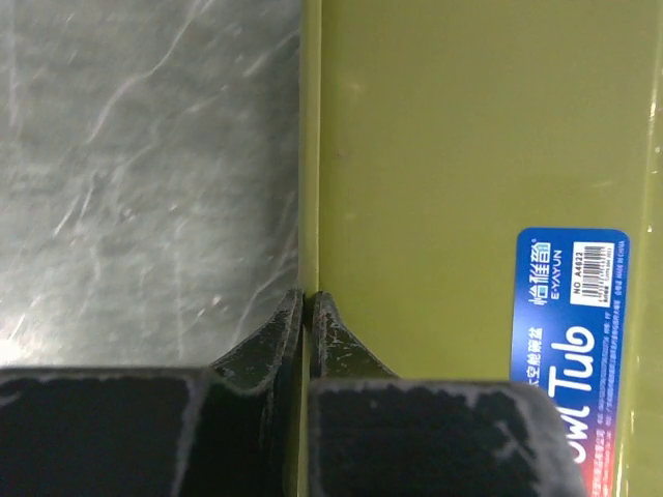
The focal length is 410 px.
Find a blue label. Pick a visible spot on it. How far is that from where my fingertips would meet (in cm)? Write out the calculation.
Where the fingertips would meet: at (333, 302), depth: about 14.9 cm
Blue label: at (572, 271), depth: about 17.7 cm
Ahead = object depth - fingertip depth = 17.7 - 14.9 = 2.8 cm
Right of the fingertips: about 10.5 cm
Down from the fingertips: about -1.0 cm
Total distance = sqrt(ahead^2 + right^2 + down^2) = sqrt(2.8^2 + 10.5^2 + (-1.0)^2) = 10.9 cm
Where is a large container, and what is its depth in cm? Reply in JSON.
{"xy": [466, 124], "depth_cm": 17.2}
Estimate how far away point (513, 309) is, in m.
0.180
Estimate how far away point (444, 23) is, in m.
0.167
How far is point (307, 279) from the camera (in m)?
0.147
